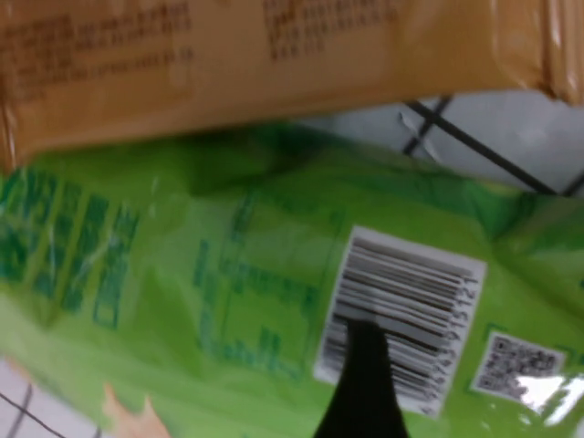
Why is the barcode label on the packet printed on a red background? The barcode is printed on a white background, not a red one.
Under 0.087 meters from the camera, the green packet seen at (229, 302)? No
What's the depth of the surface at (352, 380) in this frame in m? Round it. 0.09 meters
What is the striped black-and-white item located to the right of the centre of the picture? A printed barcode
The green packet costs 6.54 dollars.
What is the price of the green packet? The green packet costs 6.54 dollars.
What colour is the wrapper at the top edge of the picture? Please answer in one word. Brown
